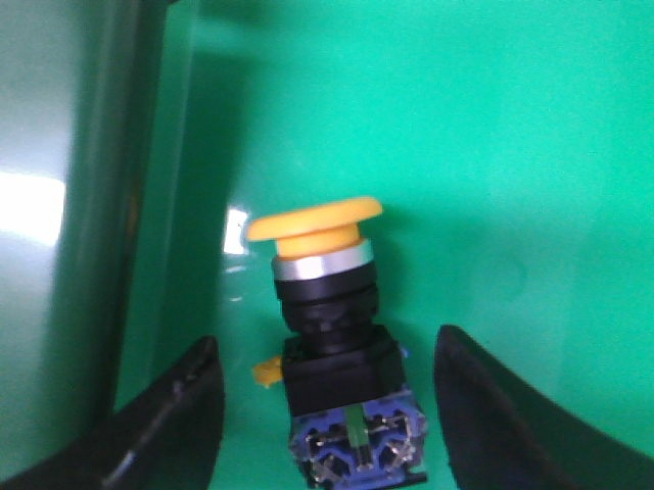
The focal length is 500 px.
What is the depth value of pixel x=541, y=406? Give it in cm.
The camera is 8.0 centimeters from pixel x=541, y=406.

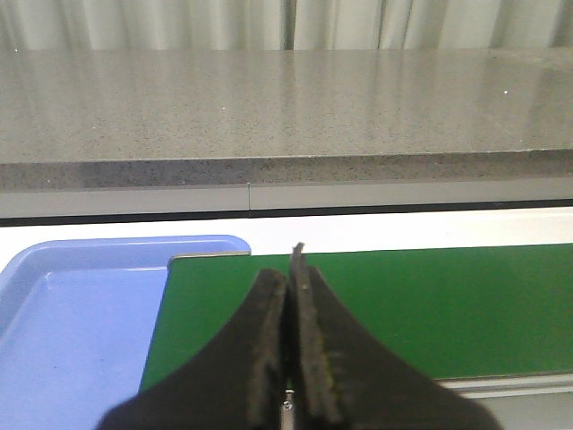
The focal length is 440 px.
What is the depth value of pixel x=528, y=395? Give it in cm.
The camera is 32.7 centimeters from pixel x=528, y=395.

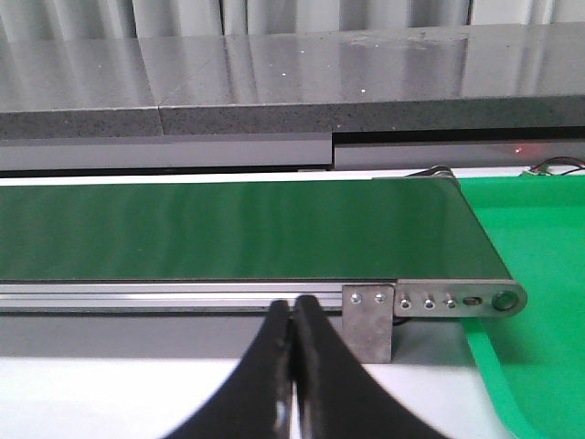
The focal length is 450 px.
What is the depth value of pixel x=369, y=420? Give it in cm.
The camera is 6.4 centimeters from pixel x=369, y=420.

